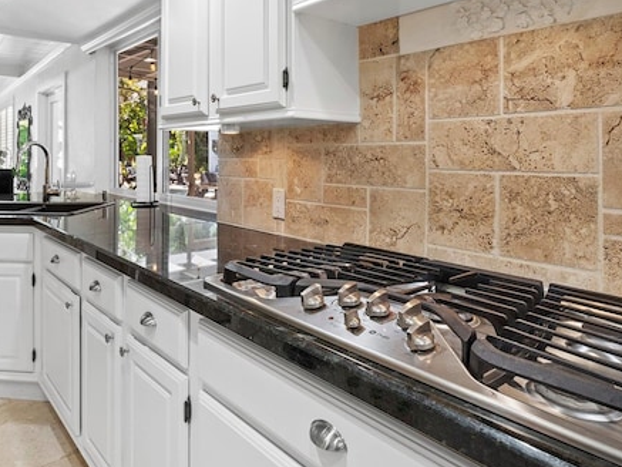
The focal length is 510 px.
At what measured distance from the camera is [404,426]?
737mm

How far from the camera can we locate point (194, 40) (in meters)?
1.90

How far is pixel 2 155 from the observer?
4.57m

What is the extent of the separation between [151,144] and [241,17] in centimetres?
209

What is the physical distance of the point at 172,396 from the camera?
1.28m

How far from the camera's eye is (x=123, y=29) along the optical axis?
3.17m

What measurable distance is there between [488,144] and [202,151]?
6.26ft

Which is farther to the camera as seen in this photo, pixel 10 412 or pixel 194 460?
pixel 10 412

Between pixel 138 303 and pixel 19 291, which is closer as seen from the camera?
pixel 138 303

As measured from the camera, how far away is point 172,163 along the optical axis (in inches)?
128

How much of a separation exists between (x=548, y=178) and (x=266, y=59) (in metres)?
0.85

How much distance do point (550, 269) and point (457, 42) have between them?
0.64 m

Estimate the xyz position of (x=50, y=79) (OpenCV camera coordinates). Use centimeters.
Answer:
(-264, -156, 493)

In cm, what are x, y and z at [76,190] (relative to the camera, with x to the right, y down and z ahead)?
(-195, -36, 409)

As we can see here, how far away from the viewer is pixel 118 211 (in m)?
2.71

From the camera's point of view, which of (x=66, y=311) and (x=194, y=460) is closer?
(x=194, y=460)

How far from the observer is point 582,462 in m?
0.56

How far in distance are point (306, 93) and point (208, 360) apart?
84 cm

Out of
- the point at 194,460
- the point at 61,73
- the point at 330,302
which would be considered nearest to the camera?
the point at 330,302

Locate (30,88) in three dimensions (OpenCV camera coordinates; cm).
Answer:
(-335, -172, 579)

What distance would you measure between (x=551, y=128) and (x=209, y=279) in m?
0.88

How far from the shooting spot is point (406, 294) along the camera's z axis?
3.51 feet

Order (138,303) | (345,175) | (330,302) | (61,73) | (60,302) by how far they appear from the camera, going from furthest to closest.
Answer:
(61,73) > (60,302) > (345,175) > (138,303) > (330,302)
